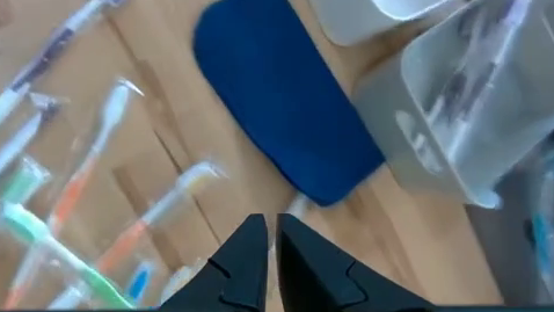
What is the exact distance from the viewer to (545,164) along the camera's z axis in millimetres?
395

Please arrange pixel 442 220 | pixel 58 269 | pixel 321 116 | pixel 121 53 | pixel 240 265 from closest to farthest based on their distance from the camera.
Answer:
pixel 240 265 → pixel 58 269 → pixel 121 53 → pixel 321 116 → pixel 442 220

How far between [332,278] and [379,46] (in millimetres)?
333

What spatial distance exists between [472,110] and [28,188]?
36.9 cm

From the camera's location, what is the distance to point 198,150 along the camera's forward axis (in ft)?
0.983

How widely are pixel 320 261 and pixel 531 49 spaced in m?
0.413

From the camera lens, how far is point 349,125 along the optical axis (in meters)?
0.345

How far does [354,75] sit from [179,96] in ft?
0.524

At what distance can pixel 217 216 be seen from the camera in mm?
300

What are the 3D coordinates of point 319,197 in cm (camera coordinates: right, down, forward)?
(3.4, 3.4, 31.1)

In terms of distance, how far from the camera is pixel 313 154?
0.326 m

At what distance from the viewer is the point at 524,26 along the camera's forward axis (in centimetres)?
38.3

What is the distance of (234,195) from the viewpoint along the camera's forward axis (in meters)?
0.306

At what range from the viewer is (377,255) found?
349 millimetres

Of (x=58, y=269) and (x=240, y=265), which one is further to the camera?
(x=58, y=269)

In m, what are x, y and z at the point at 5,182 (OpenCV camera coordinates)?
(-0.191, 0.018, 0.247)

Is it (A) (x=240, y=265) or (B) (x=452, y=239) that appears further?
(B) (x=452, y=239)

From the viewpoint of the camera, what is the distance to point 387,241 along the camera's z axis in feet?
1.161

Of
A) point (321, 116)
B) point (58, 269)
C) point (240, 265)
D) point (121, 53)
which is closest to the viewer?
point (240, 265)

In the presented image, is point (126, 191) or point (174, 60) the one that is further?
point (174, 60)

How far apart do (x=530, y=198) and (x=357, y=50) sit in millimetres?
236

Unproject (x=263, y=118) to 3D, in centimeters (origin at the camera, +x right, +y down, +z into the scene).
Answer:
(-1.2, -3.1, 31.7)
